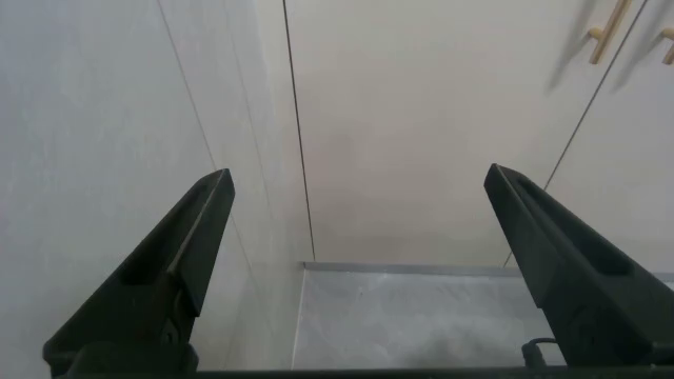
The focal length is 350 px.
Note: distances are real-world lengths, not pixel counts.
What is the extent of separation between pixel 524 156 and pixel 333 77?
0.315m

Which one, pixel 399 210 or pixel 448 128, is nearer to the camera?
pixel 448 128

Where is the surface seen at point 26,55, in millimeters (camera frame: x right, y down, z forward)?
(-103, -47, 114)

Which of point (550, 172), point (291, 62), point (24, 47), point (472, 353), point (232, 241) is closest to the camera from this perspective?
point (24, 47)

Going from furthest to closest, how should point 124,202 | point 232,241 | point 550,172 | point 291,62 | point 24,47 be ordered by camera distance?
point 550,172 > point 291,62 > point 232,241 > point 124,202 > point 24,47

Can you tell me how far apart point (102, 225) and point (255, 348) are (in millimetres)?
326

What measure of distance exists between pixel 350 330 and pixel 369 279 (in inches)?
5.15

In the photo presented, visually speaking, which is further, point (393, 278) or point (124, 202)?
point (393, 278)

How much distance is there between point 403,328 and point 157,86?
0.698 m

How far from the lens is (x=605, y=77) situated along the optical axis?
0.428 meters

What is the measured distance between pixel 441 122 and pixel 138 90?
1.287 ft

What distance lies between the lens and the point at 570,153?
1.691 feet

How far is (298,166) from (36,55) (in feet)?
1.369

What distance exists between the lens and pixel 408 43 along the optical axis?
1.300ft

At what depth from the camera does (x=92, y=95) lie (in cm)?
14.1

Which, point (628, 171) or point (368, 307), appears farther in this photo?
point (368, 307)

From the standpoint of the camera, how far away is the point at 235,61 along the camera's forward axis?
0.986 feet

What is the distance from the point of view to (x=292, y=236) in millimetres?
632

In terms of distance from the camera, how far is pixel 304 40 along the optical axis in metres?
0.393

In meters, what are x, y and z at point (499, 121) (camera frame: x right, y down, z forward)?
(0.224, -0.101, 0.474)

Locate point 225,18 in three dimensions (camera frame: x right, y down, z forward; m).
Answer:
(-0.089, -0.142, 0.275)

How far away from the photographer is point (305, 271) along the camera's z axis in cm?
82.8

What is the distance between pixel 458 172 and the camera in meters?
0.542
